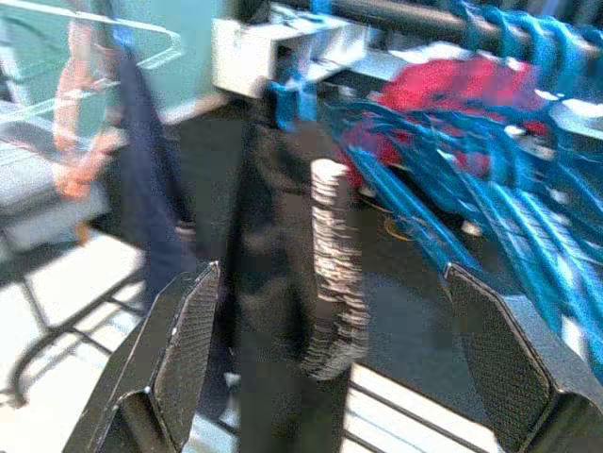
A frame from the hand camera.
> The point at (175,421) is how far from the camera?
7.4 cm
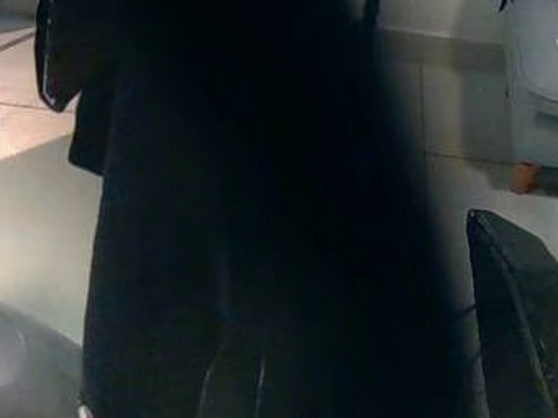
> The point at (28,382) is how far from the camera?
40.5 cm
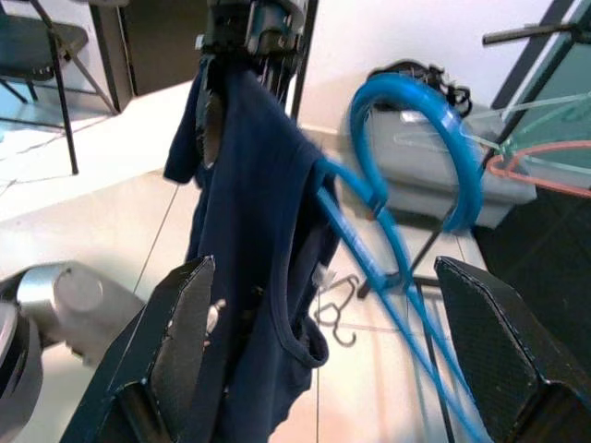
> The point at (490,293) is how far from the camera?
8.5 cm
